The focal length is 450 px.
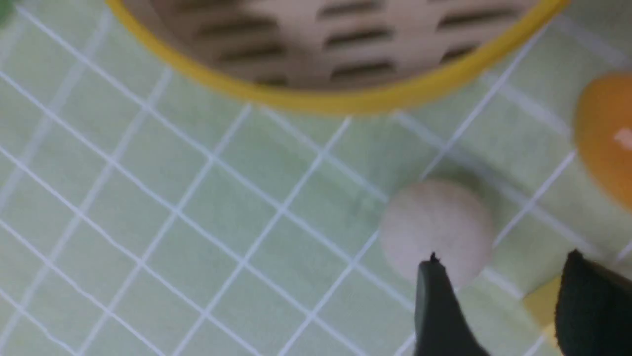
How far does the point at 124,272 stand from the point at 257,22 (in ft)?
0.549

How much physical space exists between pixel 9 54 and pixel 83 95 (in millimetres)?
60

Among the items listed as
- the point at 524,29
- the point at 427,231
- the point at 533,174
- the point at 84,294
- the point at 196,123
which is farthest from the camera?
the point at 84,294

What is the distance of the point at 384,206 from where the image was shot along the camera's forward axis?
23.6cm

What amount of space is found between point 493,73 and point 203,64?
0.451ft

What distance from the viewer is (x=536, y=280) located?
0.225 m

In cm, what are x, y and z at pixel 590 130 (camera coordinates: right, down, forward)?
(10.8, -2.3, 18.4)

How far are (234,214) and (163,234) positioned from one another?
0.152 ft

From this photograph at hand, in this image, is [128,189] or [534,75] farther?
[128,189]

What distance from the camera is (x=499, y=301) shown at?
230 mm

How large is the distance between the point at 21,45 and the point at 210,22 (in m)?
0.143

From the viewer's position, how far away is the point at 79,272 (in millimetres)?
279

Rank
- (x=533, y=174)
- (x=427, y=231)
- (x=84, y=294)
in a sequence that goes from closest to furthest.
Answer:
(x=427, y=231), (x=533, y=174), (x=84, y=294)

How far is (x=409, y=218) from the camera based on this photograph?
0.201 meters

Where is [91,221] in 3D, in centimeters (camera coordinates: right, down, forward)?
(-14.2, 2.2, 27.3)

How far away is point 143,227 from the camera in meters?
0.266

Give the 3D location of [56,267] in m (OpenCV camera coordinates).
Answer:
(-0.168, 0.051, 0.282)

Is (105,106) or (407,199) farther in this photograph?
(105,106)

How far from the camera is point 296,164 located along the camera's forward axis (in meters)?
0.244

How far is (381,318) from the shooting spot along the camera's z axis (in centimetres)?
24.3

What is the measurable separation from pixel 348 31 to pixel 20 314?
0.273 meters

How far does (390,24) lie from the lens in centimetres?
20.6

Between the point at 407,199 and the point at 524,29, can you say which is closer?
the point at 524,29
